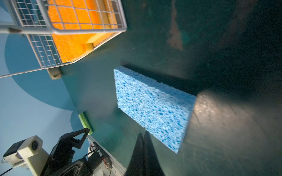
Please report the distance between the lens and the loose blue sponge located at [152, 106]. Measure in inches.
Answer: 4.9
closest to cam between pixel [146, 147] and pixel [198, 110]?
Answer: pixel [146, 147]
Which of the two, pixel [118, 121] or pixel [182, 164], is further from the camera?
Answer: pixel [118, 121]
